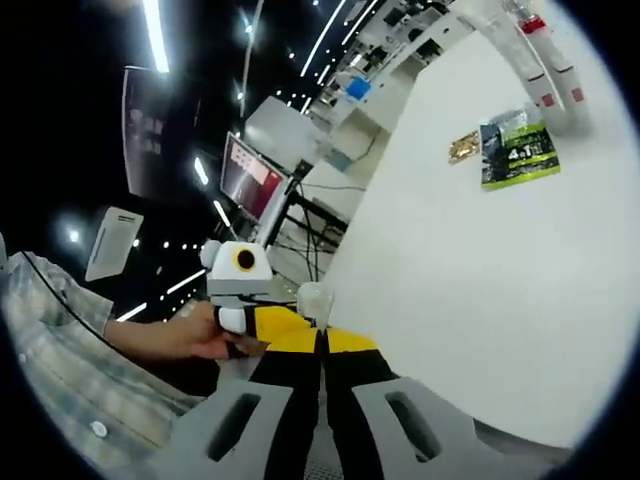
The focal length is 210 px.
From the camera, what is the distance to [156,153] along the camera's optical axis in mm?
539

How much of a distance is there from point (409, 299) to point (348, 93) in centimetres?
326.4

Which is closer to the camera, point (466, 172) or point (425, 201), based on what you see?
point (466, 172)

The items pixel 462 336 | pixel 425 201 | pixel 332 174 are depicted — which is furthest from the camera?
pixel 332 174

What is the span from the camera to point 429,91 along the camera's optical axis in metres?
0.53

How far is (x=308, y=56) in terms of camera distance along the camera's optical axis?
13.219 feet

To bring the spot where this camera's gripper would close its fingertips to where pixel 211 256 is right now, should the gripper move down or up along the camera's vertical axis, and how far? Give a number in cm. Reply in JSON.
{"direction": "up", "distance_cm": 3.0}

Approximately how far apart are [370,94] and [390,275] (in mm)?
2866

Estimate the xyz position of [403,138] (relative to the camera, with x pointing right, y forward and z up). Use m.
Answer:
(0.233, 0.530, 0.281)

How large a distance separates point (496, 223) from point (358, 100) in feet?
10.65

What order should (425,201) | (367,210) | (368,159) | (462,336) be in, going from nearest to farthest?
1. (462,336)
2. (425,201)
3. (367,210)
4. (368,159)

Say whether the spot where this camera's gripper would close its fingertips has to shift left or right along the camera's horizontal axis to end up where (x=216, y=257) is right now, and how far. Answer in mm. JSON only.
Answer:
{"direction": "left", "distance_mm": 138}

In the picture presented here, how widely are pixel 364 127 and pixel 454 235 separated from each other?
389.8cm

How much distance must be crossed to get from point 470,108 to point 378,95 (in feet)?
8.49

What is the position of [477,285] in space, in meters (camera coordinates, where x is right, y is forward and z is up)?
(0.158, 0.169, -0.050)

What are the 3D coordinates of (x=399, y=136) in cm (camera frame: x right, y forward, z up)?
(23.6, 56.8, 30.6)

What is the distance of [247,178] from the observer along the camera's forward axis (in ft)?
2.16

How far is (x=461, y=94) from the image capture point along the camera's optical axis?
343 mm

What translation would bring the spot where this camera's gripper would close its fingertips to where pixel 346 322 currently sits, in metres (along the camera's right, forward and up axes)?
(0.030, 0.210, -0.092)

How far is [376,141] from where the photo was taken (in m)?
3.46

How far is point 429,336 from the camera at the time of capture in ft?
0.62

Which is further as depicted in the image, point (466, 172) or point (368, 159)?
point (368, 159)

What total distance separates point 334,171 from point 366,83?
1698 mm

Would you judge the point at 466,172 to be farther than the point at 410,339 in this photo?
Yes

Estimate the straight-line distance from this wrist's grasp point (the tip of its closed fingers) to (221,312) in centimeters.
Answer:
11.2

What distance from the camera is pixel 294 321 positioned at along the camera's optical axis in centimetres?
14.1

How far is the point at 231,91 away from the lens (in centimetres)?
299.3
